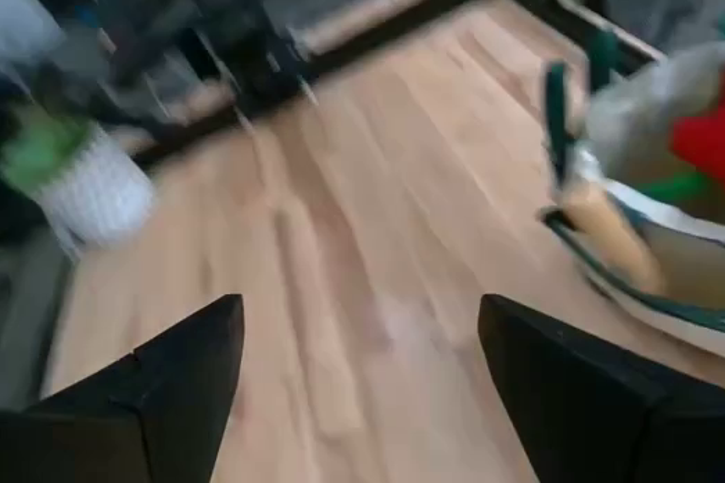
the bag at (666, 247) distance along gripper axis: 112 mm
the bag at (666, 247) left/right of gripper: right
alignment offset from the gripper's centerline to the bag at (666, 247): right: 159 mm, then down: 30 mm
